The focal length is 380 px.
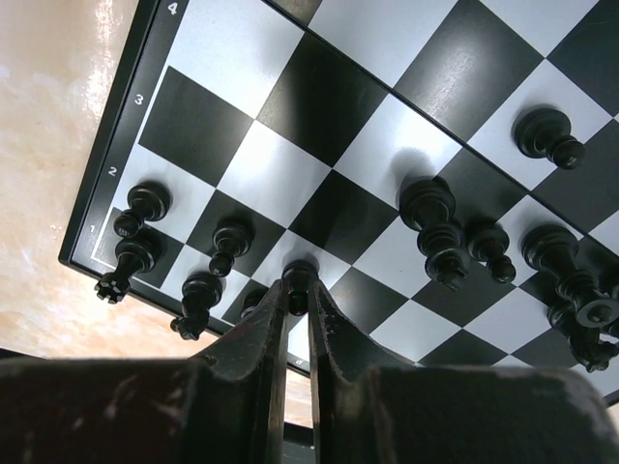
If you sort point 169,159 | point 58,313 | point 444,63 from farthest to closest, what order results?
point 58,313, point 169,159, point 444,63

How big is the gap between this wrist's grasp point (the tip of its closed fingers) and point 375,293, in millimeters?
37

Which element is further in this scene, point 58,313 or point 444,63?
point 58,313

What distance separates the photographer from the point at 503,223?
14.2 cm

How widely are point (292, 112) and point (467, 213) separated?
7.4cm

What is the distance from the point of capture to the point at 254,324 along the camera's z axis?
0.318ft

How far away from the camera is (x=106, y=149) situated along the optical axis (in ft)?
0.451

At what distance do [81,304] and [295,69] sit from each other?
7.03 inches

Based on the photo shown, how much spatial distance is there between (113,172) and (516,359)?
200 mm

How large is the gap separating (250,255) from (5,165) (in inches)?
4.50

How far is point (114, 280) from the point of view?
0.140 meters

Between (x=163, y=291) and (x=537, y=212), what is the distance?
160 mm

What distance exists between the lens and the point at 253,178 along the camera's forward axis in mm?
140

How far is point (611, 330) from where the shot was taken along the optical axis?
0.512 ft

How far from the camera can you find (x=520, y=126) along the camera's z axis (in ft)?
0.393

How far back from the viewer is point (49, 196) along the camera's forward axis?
0.170 metres

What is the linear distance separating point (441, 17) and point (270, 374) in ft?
0.344

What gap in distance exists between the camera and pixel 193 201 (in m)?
0.147

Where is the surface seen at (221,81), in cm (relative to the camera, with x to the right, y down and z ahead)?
(-2.8, -4.9, 12.1)

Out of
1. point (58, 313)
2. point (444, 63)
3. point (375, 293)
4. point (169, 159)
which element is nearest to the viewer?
point (444, 63)

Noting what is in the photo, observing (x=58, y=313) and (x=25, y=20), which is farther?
(x=58, y=313)

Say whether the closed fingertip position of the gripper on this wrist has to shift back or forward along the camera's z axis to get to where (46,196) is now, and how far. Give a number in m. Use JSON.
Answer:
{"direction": "forward", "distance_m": 0.021}

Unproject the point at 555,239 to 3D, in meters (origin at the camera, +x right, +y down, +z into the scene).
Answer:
(0.090, 0.001, 0.137)

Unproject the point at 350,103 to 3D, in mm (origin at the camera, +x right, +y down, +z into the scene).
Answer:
(13, -42, 122)

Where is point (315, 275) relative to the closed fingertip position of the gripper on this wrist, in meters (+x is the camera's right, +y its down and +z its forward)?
(0.006, -0.003, 0.010)

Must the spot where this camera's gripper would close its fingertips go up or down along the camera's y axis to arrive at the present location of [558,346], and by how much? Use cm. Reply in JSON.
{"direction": "down", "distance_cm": 3.3}
